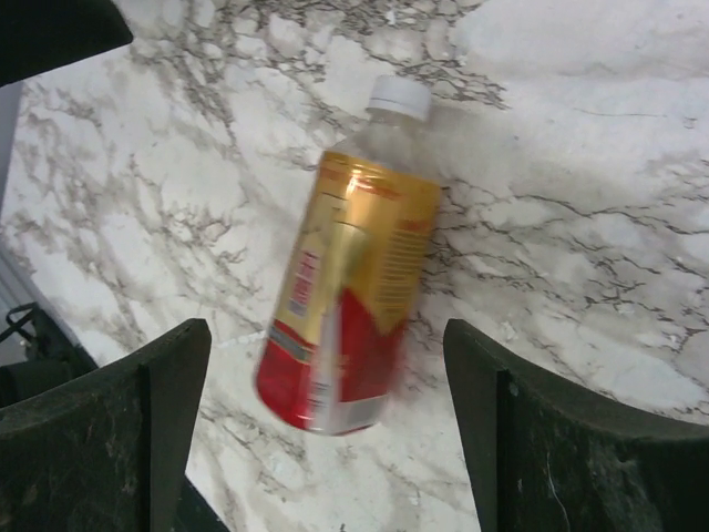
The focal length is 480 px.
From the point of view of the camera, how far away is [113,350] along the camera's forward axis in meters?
0.47

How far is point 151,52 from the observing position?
413mm

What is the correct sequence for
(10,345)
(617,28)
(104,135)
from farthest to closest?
(10,345) > (104,135) > (617,28)

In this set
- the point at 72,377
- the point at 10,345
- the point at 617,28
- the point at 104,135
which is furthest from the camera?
the point at 10,345

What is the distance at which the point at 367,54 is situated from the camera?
0.962 feet

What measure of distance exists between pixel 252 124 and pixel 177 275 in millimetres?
147

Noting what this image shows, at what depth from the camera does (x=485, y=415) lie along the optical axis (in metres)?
0.11

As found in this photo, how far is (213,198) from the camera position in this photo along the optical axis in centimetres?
37.8

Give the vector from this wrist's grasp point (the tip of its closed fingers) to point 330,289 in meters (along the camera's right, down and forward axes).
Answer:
(-0.002, -0.008, 0.083)

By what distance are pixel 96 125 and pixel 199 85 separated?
159 mm

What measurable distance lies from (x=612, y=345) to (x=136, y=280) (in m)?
0.39

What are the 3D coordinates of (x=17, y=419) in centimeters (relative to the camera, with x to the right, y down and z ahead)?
(-5.3, 2.4, 7.3)

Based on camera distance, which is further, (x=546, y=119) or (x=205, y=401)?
(x=205, y=401)

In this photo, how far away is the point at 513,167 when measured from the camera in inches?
9.78

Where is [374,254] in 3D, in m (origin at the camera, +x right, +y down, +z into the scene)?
(0.009, -0.005, 0.228)

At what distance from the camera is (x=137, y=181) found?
43.5 cm

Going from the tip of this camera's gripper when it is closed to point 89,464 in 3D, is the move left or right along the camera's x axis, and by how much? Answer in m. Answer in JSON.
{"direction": "left", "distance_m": 0.034}

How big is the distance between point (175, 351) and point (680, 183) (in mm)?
215

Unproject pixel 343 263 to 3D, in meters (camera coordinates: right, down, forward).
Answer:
(-0.005, -0.001, 0.229)

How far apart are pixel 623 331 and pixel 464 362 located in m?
0.14

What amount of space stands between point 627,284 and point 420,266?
9.7 centimetres

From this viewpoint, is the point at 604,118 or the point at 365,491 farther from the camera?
the point at 365,491

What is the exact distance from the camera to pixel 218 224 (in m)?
0.38

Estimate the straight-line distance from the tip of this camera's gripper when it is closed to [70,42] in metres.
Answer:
0.12

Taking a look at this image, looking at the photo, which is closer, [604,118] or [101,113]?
[604,118]

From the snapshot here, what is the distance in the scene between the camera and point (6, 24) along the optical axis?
0.484ft

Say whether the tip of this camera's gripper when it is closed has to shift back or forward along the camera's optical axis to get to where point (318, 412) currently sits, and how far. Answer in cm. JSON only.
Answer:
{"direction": "forward", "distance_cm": 8.9}
